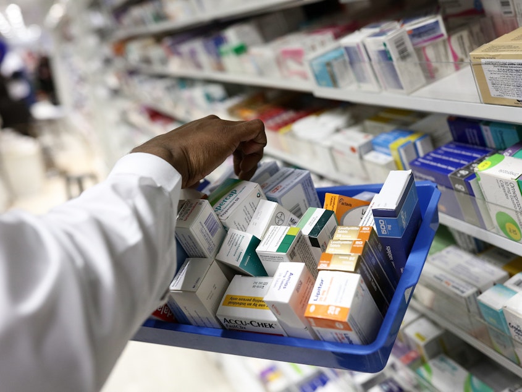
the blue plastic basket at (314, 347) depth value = 785 millimetres.
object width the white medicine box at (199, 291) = 65 millimetres.
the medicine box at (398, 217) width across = 54 millimetres.
